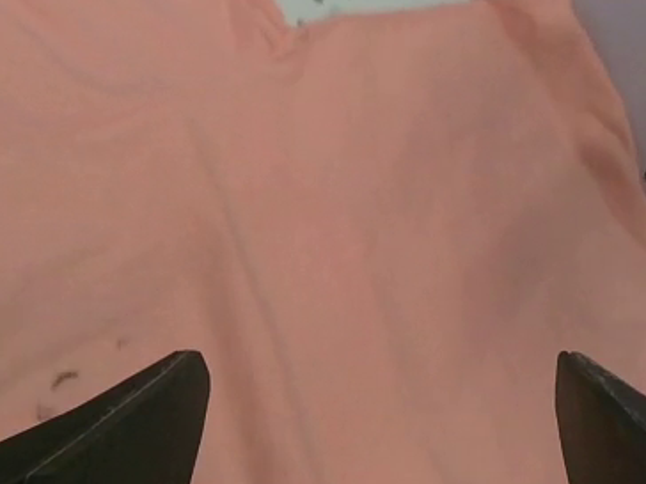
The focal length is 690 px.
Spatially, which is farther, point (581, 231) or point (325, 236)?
point (581, 231)

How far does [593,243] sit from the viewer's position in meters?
0.570

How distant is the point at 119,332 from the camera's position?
1.117ft

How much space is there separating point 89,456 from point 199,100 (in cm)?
32.9

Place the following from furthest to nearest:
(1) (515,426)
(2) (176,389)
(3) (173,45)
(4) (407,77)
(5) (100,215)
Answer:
(4) (407,77) > (1) (515,426) > (3) (173,45) > (5) (100,215) > (2) (176,389)

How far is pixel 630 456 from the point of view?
0.300 feet

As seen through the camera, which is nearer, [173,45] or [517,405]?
[173,45]

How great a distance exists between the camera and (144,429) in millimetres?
116

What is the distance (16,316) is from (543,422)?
340 millimetres

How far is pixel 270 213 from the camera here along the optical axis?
406 millimetres

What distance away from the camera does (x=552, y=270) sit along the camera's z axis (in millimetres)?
529

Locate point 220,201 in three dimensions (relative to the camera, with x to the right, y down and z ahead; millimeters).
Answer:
(-55, -22, 391)

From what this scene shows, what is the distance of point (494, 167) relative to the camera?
0.528 m

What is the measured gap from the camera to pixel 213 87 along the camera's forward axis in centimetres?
41.3

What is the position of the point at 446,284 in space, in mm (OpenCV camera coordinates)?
(84, 29, 462)

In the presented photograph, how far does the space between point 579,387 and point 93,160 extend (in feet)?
0.971

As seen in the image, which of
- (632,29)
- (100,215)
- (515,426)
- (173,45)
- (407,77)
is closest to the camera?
(100,215)

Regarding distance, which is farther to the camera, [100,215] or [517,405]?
[517,405]

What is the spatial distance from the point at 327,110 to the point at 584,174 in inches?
10.66

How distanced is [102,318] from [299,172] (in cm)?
14.7

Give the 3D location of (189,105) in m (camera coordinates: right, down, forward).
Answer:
(-0.074, -0.076, 0.400)

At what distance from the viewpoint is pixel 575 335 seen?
52.0cm

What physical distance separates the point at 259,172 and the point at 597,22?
343mm
